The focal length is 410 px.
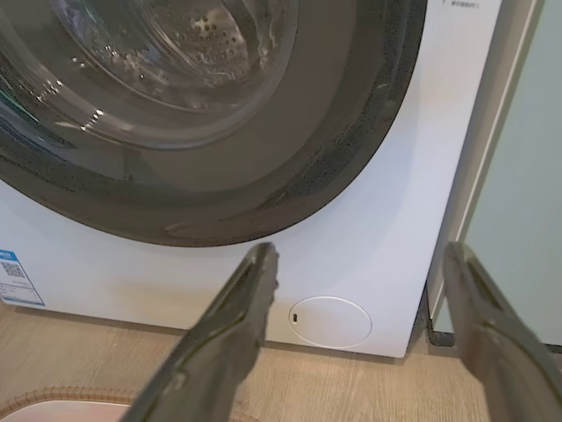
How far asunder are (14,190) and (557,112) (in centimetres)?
59.2

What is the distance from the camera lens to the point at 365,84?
311mm

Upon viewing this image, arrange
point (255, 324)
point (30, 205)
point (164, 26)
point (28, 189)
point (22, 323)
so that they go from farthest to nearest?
point (22, 323) > point (30, 205) > point (28, 189) > point (164, 26) > point (255, 324)

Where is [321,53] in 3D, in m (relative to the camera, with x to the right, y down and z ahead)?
(0.031, -0.124, 0.318)

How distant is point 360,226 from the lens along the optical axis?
17.52 inches

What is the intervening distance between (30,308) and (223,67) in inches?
21.80

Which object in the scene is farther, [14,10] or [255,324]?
[14,10]

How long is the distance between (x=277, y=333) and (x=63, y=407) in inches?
10.27

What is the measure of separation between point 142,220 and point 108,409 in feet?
0.616

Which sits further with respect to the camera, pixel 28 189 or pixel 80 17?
pixel 28 189

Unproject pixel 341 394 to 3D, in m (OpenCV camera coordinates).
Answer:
(0.085, 0.255, 0.578)

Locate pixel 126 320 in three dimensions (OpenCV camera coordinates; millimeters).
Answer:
(-222, 159, 659)

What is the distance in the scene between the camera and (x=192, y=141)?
424 millimetres

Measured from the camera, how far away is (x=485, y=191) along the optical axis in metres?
0.402

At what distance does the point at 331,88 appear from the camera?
32.4cm

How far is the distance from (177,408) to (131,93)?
41.1cm

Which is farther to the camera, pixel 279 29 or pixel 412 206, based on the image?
pixel 412 206

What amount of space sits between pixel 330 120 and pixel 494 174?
18.5 cm

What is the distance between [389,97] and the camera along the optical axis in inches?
12.23

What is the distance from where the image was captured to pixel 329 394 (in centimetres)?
58.0

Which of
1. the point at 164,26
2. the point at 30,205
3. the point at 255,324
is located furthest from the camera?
the point at 30,205

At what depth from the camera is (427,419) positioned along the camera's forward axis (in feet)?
1.785

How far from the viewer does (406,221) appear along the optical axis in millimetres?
430
